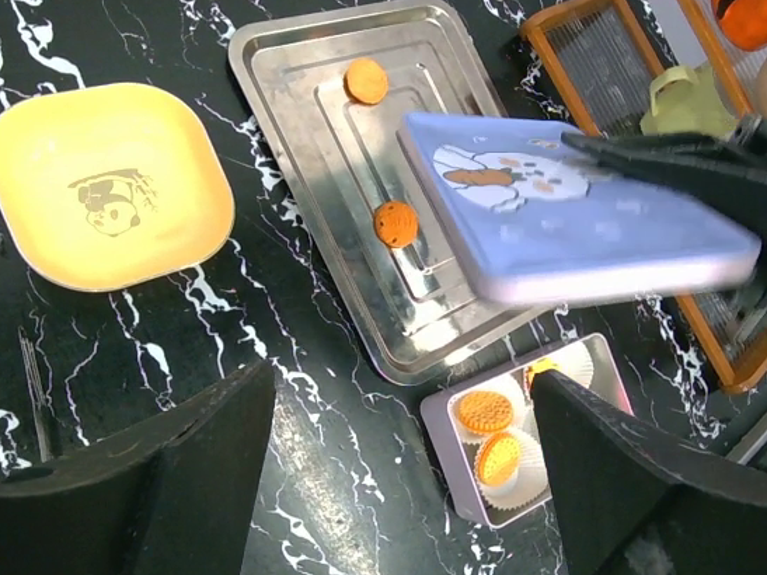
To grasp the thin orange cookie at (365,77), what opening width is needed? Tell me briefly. Approximately 4.4 cm.
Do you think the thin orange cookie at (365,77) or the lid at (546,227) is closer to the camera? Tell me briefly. Looks like the lid.
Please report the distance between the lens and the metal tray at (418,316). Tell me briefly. Approximately 50.3 cm.
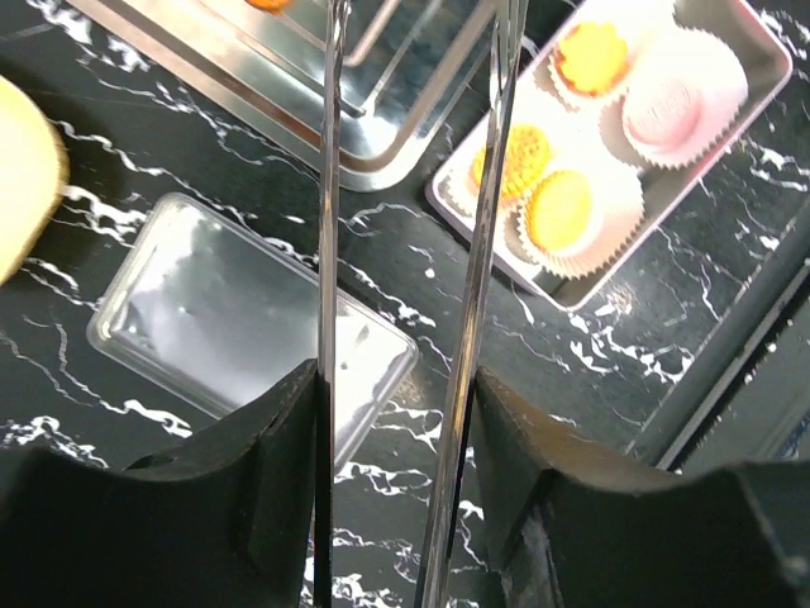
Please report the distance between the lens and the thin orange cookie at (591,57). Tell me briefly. Approximately 29.5 cm.
